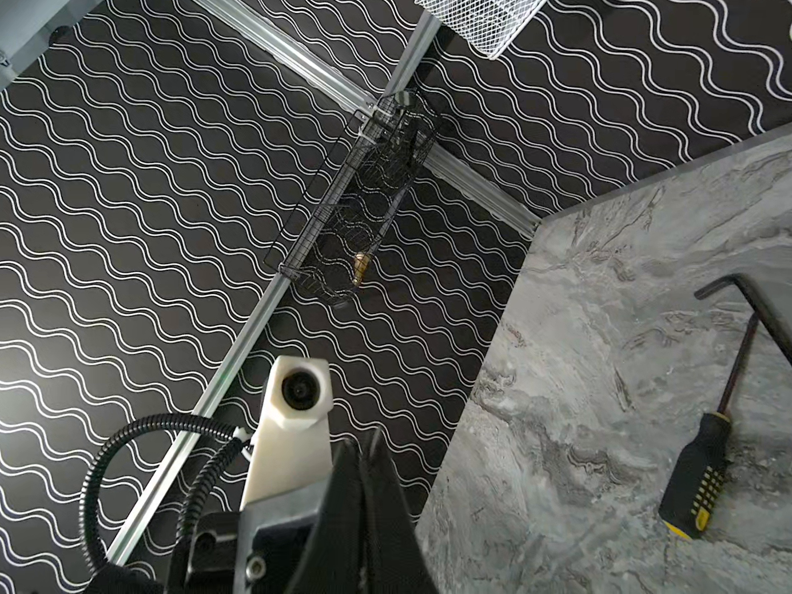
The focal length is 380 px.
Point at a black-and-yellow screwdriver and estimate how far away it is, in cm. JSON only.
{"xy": [696, 481], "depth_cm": 29.6}
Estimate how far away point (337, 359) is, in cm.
70.2
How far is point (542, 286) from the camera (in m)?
0.66
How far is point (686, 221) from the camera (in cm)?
46.4
